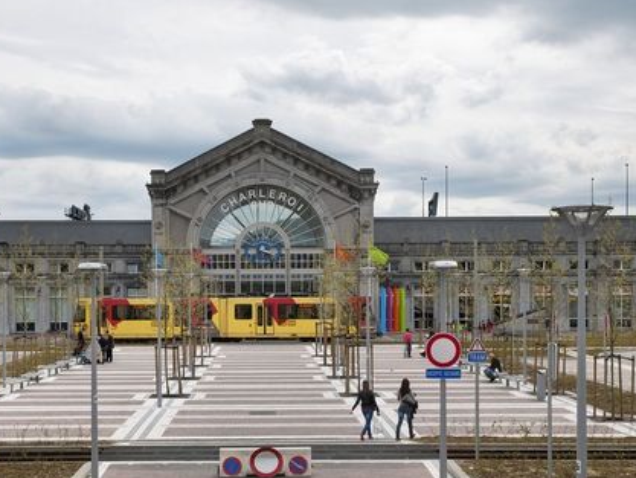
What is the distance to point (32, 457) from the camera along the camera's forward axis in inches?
880

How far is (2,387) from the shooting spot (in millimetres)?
40648

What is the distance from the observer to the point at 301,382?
141ft

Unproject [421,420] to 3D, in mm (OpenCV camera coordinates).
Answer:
(3291, 5826, 30041)

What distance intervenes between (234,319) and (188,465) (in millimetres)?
55320

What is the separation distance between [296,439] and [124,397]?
12.7m

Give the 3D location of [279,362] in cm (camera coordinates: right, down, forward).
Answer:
(-229, 735, 5538)

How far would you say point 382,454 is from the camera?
77.3 feet

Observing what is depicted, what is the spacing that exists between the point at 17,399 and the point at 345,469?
19615 millimetres

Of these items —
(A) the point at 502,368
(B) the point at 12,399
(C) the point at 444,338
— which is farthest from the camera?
(A) the point at 502,368

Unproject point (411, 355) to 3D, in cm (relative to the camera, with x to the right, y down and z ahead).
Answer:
(589, 748, 6041)

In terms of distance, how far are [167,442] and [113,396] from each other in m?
12.8

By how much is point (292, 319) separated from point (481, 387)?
34.7 metres

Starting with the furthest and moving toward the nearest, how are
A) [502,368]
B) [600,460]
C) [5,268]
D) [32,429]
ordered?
[5,268] > [502,368] > [32,429] > [600,460]

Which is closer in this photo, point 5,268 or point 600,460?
point 600,460

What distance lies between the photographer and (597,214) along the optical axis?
12085 millimetres

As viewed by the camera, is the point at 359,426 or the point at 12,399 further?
the point at 12,399

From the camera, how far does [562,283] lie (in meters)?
55.3

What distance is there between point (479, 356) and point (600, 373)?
83.0ft

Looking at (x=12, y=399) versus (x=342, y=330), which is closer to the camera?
(x=12, y=399)

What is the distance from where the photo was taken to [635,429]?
27.8 metres

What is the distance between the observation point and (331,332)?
2326 inches

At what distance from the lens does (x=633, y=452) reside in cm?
2321
